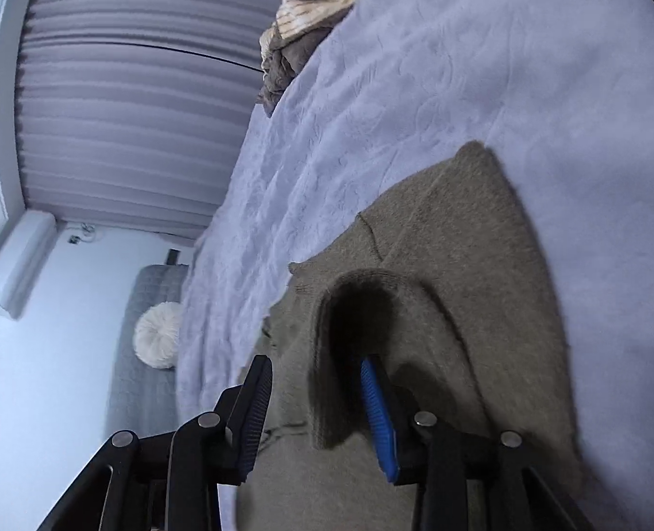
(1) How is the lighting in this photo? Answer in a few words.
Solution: Dim and soft, with a cool tint
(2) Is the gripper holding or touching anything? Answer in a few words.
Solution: Not clearly gripping; jaws open at brown fabric
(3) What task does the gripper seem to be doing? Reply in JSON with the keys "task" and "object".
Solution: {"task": "picking up or folding a garment on a bed", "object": "brown knit garment"}
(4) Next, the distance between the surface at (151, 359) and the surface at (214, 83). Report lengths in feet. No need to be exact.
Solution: Approx. 5 feet.
